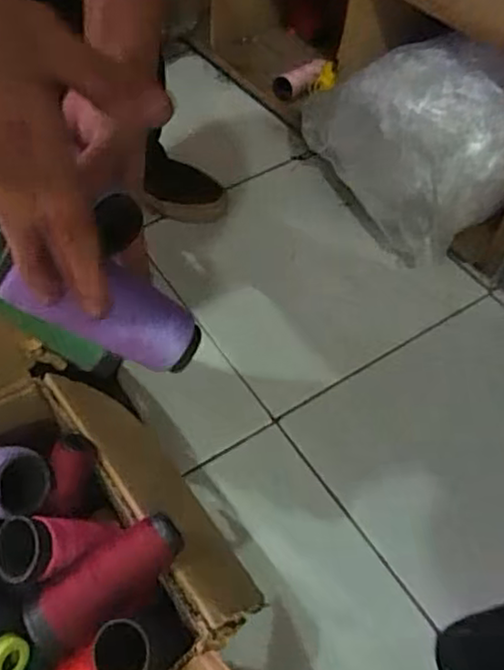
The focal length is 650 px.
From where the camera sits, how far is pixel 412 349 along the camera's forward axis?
0.98m

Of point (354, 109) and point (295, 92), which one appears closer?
point (354, 109)

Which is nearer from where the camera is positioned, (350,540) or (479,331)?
(350,540)

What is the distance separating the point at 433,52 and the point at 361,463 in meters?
0.57

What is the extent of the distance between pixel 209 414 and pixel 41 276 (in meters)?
0.60

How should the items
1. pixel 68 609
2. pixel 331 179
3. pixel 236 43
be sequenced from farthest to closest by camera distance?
pixel 236 43 → pixel 331 179 → pixel 68 609

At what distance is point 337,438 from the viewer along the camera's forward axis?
0.89 metres

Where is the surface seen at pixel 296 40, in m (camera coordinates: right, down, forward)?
(0.084, -0.585, 1.275)

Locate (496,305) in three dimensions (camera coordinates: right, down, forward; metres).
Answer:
(0.357, -0.046, 1.018)

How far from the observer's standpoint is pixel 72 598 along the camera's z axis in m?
0.45

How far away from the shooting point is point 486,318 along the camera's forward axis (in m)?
1.01

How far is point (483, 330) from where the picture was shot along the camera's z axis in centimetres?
99.8

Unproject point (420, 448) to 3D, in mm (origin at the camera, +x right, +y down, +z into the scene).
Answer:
(217, 147, 897)

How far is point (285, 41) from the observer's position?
1286 mm

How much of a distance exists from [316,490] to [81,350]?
1.723 feet

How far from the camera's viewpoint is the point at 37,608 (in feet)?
1.45

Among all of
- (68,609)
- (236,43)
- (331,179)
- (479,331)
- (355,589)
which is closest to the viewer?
(68,609)

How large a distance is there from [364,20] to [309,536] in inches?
28.53

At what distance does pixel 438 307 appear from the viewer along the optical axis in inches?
40.02

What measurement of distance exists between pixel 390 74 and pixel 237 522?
638mm

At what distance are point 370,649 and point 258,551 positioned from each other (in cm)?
15.1

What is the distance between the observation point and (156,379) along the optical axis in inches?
35.81

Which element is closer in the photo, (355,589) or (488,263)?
(355,589)
